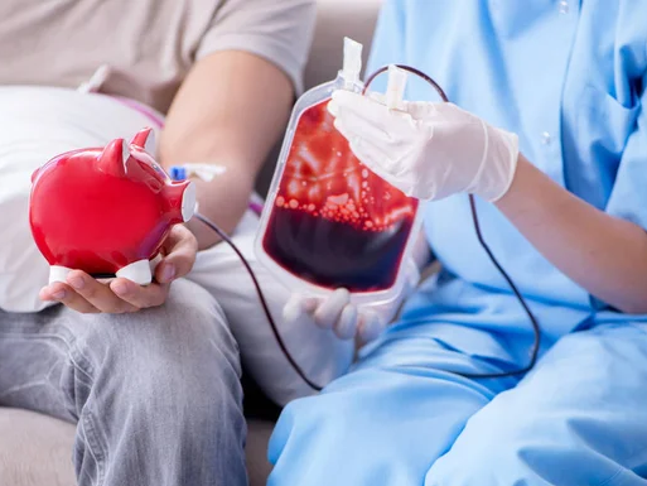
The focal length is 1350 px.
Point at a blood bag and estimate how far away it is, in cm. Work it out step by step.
Position in the image: (334, 206)
Edge pixels: (347, 39), (355, 302)
Apparent span = sqrt((355 - 347)^2 + (302 - 39)^2) = 263 px
True span ≈ 23.2 cm
Distance = focal length * true span / apparent span = 1350 * 23.2 / 263 = 119.1 cm
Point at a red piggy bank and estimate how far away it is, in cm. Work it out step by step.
Position in the image: (106, 210)
Edge pixels: (32, 229), (194, 188)
Apparent span = sqrt((194 - 32)^2 + (229 - 188)^2) = 167 px
True span ≈ 12.5 cm
Distance = focal length * true span / apparent span = 1350 * 12.5 / 167 = 101.0 cm
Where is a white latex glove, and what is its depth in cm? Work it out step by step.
Position in the image: (426, 147)
Edge pixels: (331, 111), (515, 172)
Apparent span = sqrt((515 - 331)^2 + (172 - 111)^2) = 194 px
True span ≈ 15.6 cm
Distance = focal length * true span / apparent span = 1350 * 15.6 / 194 = 108.6 cm
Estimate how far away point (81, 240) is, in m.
1.016
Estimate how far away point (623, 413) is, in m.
1.058
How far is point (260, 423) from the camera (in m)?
1.285
